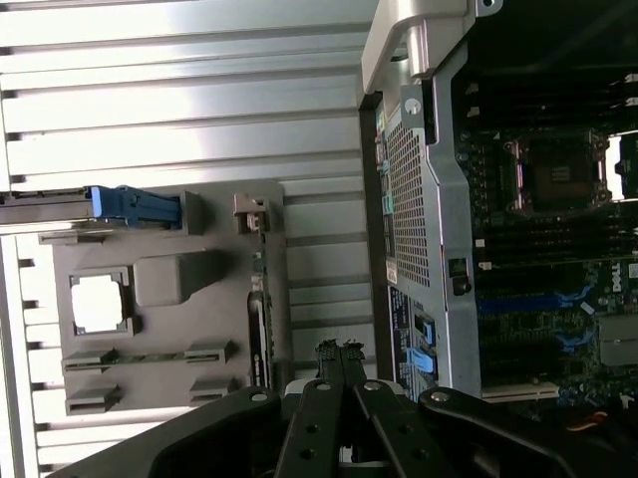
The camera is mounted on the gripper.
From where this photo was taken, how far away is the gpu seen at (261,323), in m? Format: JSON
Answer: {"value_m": 0.294}
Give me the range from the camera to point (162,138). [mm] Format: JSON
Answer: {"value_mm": 370}
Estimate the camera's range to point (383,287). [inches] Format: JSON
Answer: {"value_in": 14.2}
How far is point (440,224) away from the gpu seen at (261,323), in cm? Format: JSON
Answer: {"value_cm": 15.4}
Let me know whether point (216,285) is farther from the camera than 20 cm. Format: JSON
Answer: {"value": true}
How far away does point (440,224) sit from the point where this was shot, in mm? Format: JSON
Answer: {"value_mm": 207}
